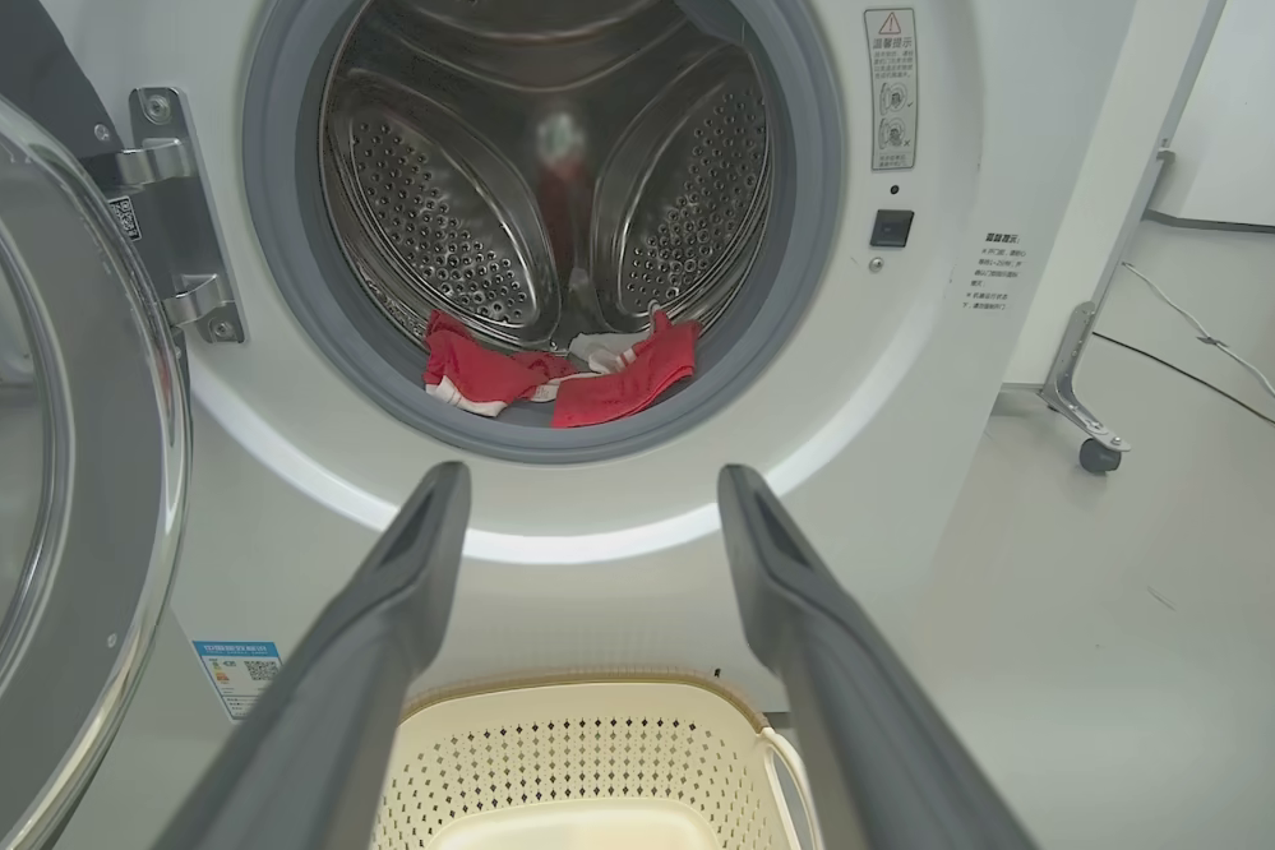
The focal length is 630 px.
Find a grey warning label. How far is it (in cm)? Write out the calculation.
Pixel: (892, 88)
Endpoints: (888, 9), (898, 170)
Size in the image = sqrt((898 - 888)^2 + (170 - 9)^2) = 161 px
True size ≈ 7.7 cm
Depth = focal length * true size / size in the image = 630 * 7.7 / 161 = 30.1 cm
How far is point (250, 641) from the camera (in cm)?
48.2
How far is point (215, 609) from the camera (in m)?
0.464
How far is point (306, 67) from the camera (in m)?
0.312
